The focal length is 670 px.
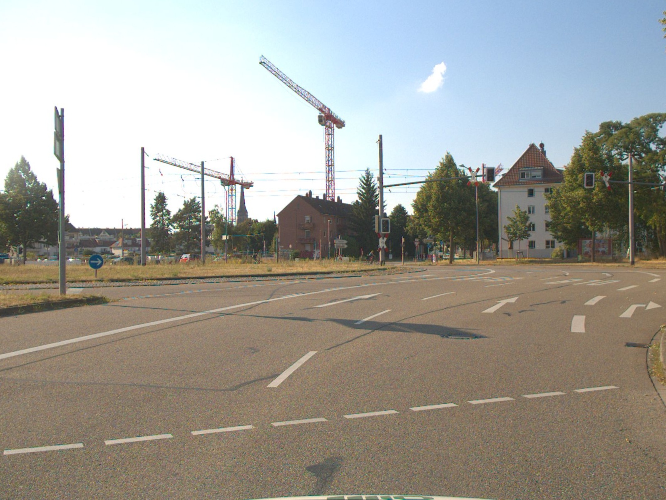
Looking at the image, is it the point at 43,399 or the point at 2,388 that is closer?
the point at 43,399

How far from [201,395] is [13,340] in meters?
5.88

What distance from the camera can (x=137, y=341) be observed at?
11148 mm

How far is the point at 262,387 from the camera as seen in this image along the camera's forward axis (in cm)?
744

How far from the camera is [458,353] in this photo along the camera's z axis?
9.77m

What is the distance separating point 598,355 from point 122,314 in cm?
1052

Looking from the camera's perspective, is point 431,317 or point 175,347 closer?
point 175,347

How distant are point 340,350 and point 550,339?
145 inches

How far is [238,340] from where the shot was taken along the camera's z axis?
11309 millimetres

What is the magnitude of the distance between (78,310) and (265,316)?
480 cm

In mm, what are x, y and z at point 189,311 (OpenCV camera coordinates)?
(-3476, 1428, 16376)

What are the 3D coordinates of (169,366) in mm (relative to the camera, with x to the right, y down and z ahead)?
(-2117, 1438, 8729)

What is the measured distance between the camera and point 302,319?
14537 millimetres

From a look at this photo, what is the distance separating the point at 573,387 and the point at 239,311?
10286mm

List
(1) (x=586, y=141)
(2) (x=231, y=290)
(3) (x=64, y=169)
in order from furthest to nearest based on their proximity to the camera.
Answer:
(1) (x=586, y=141) → (2) (x=231, y=290) → (3) (x=64, y=169)

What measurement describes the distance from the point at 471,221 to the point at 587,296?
55681mm

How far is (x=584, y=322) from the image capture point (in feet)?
44.3

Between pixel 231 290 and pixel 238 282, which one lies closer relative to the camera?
pixel 231 290

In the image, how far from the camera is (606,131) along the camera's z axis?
6511cm

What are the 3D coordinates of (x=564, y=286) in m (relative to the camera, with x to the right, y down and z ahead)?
(8.45, 1.27, 24.46)

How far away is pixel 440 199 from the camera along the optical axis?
2943 inches

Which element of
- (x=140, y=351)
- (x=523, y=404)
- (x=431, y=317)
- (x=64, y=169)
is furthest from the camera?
(x=64, y=169)

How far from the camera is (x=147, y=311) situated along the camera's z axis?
53.5ft
